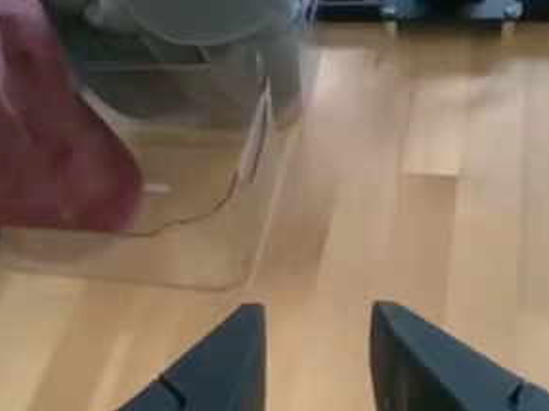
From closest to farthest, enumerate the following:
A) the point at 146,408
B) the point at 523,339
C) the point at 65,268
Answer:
the point at 146,408 → the point at 523,339 → the point at 65,268

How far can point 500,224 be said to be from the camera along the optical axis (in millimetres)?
475

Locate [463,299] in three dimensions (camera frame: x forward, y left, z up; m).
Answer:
(0.443, -0.133, -0.067)

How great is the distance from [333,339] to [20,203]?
0.261 metres

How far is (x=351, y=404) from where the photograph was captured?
1.349 ft

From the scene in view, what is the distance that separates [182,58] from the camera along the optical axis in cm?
51.0

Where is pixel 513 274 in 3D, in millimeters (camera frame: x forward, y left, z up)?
(448, -170, -49)

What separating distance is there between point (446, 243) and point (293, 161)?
0.152 metres

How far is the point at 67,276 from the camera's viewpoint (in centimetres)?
51.4

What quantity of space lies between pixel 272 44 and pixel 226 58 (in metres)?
0.040

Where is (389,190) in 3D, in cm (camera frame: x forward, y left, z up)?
(51.1, -9.3, 1.2)

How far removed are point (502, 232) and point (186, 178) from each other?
0.268 metres

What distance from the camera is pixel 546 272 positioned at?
1.459ft

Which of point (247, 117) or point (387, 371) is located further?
point (247, 117)

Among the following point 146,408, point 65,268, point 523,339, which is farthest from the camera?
point 65,268

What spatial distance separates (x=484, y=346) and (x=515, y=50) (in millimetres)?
299

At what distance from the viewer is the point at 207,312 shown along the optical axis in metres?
0.471

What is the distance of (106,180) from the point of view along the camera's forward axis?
517mm

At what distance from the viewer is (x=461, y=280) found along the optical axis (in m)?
0.452

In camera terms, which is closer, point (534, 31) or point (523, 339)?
point (523, 339)

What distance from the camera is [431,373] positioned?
79mm

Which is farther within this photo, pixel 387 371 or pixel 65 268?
pixel 65 268

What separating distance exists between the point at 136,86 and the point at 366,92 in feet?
0.690
